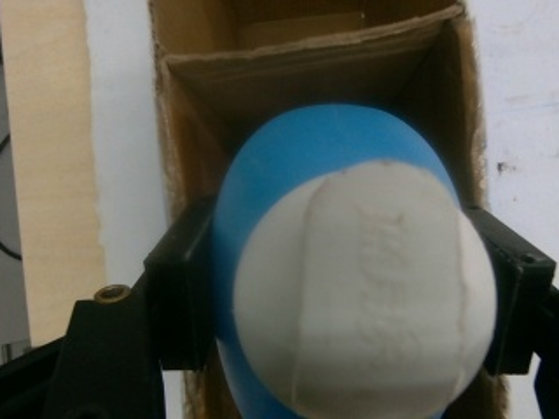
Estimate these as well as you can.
**Please compare the surface at column 93, row 374 and the open box at column 317, row 67 and say which is nearer to the camera.**
the surface at column 93, row 374

**Does the camera see the surface at column 194, row 163 from a shorter distance than the surface at column 86, row 170? Reply YES or NO.**
YES

**I want to know how far the bottle at column 351, row 288 is from the camera.**
approx. 0.060 m

**Tell me how far into the scene the surface at column 378, row 276 sits, measured from the camera.**
approx. 0.060 m

**For this image, determine the depth of the surface at column 549, row 323.**
approx. 0.072 m

